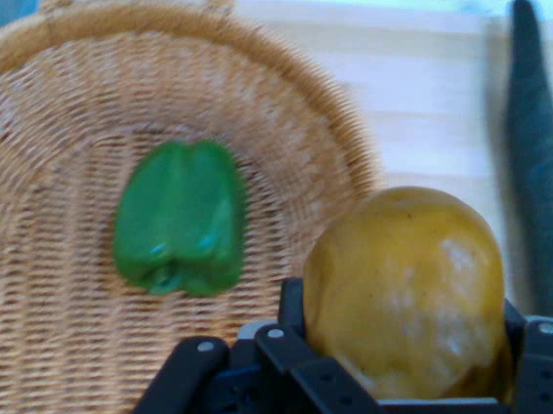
<question>Say which is more distant from the camera: the yellow pepper at pixel (405, 287) or the cucumber at pixel (543, 155).</question>
<answer>the cucumber</answer>
<question>The green pepper at pixel (181, 219) vs the point at (409, 30), which is nearer the lens?</question>
<answer>the green pepper at pixel (181, 219)</answer>
<question>how far away is the basket floor at pixel (49, 292) from the camera in this shot</question>
<answer>13.8in</answer>
<question>Estimate how far the cucumber at pixel (543, 155) lies from the green pepper at pixel (181, 219) in the physical scene.</question>
<answer>9.4in</answer>
<question>How far from the camera would you say the point at (450, 314) is?</question>
<answer>5.4in</answer>
<question>What's the camera depth reading for the point at (155, 403)?</question>
<answer>4.3in</answer>
<question>Depth of the point at (360, 316) from the viewer?</question>
<answer>5.5in</answer>
